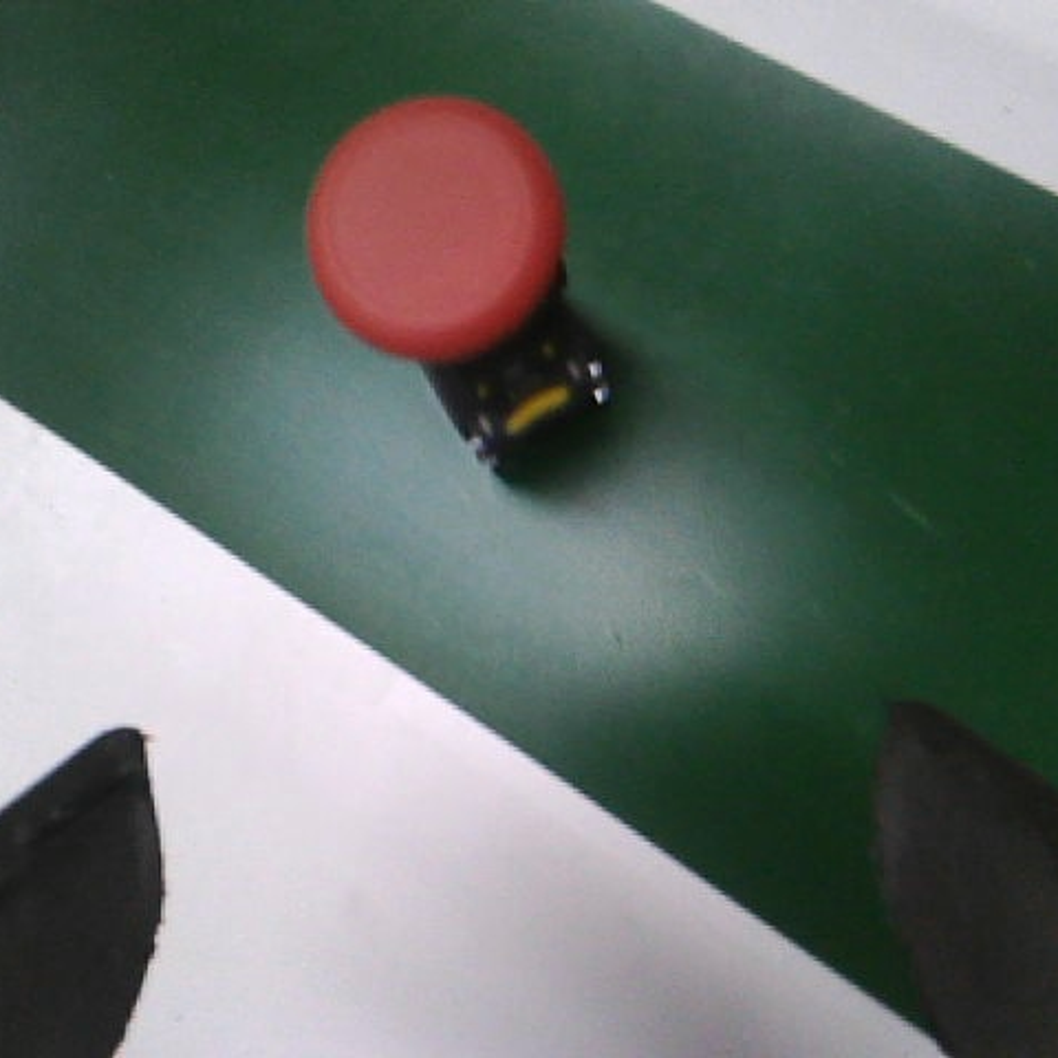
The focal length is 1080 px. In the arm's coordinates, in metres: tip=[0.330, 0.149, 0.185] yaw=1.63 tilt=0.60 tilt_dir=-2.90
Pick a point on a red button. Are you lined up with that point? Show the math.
Red button: pixel (448, 243)
Spot straight below the gripper: (595, 782)
Error right in the image: about -0.012 m
Error up in the image: about 0.073 m
Image right, in the arm's axes = (cos(yaw), sin(yaw)) = (cos(1.63), sin(1.63)) = (-0.059, 0.998)
Image up, in the arm's axes = (-sin(yaw), cos(yaw)) = (-0.998, -0.059)
Move = error right * image right + error up * image up = -0.012 * (-0.059, 0.998) + 0.073 * (-0.998, -0.059) = (-0.072, -0.016) m
Target = tip + move = (0.330, 0.149) + (-0.072, -0.016) = (0.258, 0.133) m
Length of the move = sqrt((-0.072)^2 + (-0.016)^2) = 0.074 m
Lined up (within 0.02 m)? 0.074 >= 0.02, so no
